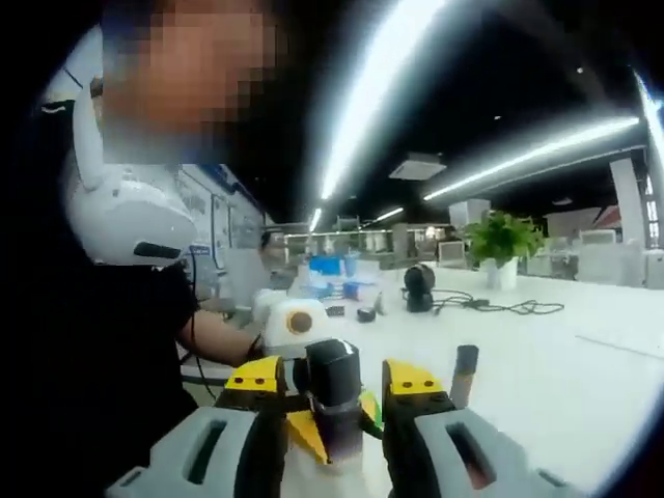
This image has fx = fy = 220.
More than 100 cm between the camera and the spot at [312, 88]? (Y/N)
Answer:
Y
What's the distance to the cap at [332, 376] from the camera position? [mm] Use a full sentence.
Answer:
The cap at [332, 376] lies at roughly 103 mm from the camera.
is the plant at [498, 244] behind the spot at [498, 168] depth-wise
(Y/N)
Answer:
N
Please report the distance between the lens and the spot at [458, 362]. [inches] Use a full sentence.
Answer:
The spot at [458, 362] has a depth from the camera of 7.5 in.
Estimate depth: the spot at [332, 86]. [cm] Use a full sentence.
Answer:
Measured from the camera, the spot at [332, 86] is 174.5 cm away.
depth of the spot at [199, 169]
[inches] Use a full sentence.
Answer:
Relative to the camera, the spot at [199, 169] sits at a depth of 78.4 in.
